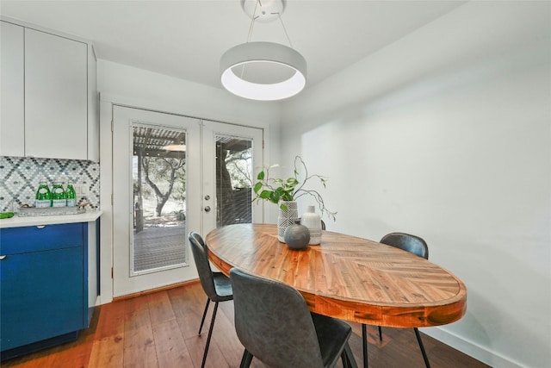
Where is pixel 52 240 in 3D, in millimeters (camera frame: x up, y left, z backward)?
(-413, 1625, -1710)

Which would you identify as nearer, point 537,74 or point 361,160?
point 537,74

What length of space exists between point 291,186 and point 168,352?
4.88ft

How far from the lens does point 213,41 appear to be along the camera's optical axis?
216 cm

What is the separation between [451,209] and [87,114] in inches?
124

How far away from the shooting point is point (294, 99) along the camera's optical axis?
3424 mm

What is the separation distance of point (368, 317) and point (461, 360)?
4.87ft

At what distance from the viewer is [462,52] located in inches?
68.6

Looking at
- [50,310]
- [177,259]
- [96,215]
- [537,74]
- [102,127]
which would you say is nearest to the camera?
[537,74]

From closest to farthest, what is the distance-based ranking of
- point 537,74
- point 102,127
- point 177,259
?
point 537,74
point 102,127
point 177,259

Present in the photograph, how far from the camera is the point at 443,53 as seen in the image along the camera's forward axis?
184 centimetres

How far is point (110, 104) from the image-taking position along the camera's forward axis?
2.45m

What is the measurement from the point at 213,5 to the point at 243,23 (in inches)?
10.4

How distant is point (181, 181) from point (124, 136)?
748 mm

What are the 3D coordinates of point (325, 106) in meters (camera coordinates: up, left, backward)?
(0.97, -0.62, -2.94)

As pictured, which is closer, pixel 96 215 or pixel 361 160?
pixel 96 215

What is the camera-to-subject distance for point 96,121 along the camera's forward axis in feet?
7.68

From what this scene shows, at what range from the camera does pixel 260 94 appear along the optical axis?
6.22 ft

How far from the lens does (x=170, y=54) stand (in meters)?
2.36

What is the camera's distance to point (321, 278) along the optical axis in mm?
1026

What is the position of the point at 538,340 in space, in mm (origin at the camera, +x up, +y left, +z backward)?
(-942, -1581, -1413)

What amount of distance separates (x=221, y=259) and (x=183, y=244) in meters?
1.81
